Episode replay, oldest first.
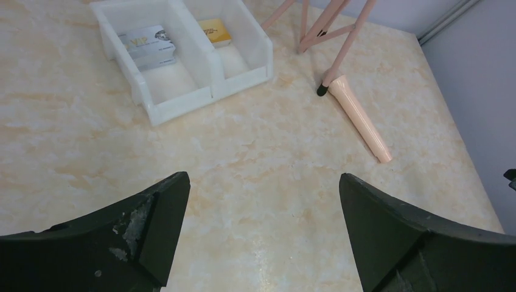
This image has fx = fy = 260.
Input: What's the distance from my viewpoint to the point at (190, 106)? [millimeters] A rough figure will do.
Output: 408
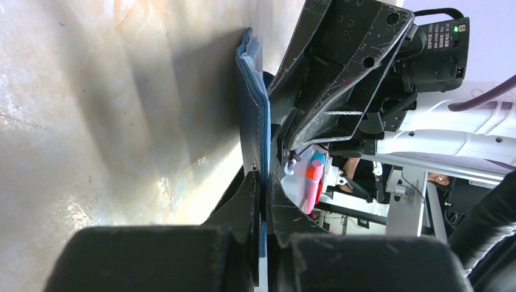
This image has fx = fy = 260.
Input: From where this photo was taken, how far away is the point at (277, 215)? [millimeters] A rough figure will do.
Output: 85
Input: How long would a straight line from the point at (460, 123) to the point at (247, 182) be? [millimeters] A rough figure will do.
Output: 311
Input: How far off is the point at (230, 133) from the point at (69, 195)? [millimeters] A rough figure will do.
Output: 148
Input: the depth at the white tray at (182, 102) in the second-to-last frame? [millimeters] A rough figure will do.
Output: 394
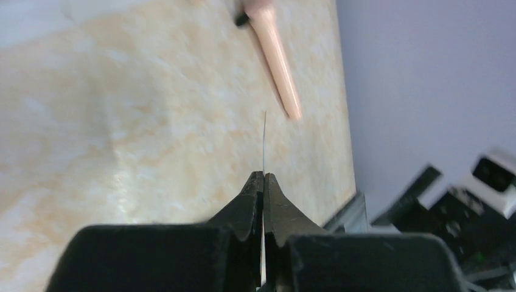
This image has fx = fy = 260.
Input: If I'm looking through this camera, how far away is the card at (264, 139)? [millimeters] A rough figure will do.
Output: 458
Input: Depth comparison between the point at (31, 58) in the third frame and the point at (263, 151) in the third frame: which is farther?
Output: point at (263, 151) in the third frame
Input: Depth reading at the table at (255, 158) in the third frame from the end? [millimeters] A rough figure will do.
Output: 454
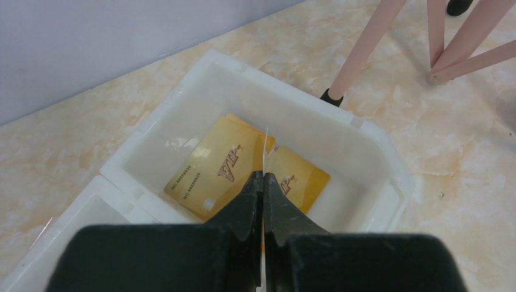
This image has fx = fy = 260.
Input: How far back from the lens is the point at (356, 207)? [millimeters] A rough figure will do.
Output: 209
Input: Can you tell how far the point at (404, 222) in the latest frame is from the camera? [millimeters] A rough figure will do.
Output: 210
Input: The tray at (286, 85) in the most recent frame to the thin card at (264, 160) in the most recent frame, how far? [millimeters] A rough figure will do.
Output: 70
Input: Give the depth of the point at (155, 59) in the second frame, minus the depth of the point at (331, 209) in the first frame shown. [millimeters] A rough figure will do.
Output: -342
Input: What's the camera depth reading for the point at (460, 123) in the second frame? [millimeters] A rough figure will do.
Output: 312
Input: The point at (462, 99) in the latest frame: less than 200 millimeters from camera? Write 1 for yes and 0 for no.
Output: 0
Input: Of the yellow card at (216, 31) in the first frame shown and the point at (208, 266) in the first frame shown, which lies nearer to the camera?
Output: point at (208, 266) in the first frame shown
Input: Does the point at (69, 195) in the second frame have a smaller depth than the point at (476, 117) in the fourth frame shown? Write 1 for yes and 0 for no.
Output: 1
